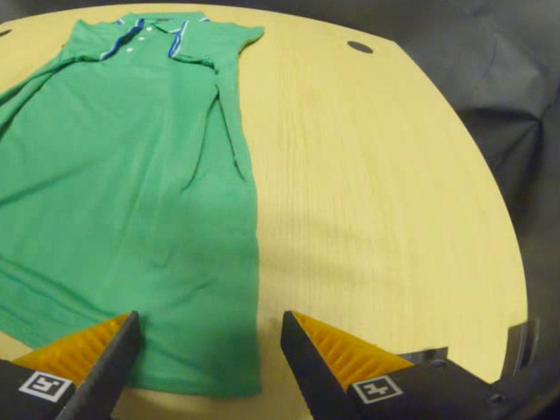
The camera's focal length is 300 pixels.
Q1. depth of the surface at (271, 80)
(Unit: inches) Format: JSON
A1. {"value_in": 12.9}

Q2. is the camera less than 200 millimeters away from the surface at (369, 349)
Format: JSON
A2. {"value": true}

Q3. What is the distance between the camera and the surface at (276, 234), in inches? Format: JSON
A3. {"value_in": 8.2}

